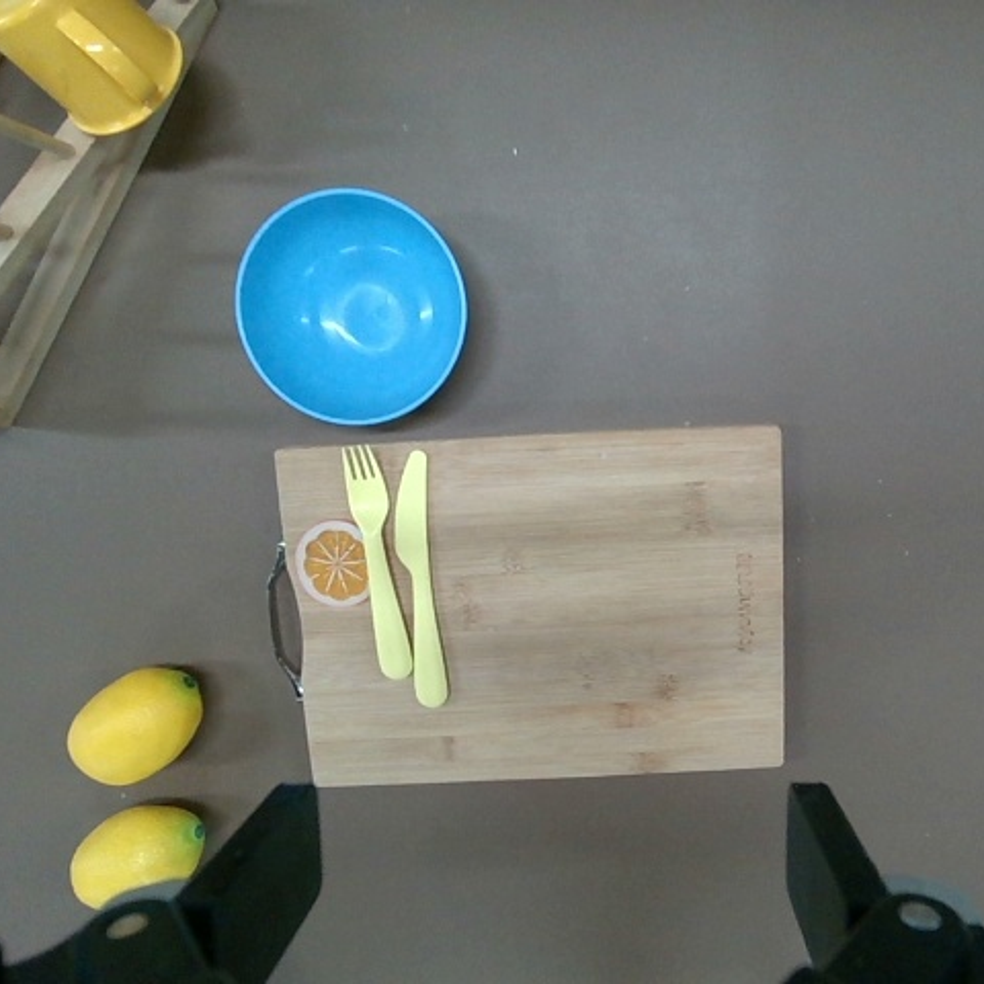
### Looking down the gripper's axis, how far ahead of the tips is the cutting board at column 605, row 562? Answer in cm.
36.3

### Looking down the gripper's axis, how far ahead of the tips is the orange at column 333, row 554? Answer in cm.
35.8

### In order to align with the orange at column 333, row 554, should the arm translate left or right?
left

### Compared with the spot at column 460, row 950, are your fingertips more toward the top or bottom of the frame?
top

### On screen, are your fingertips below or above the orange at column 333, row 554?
below

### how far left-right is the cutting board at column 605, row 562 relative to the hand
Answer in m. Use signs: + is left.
-0.010

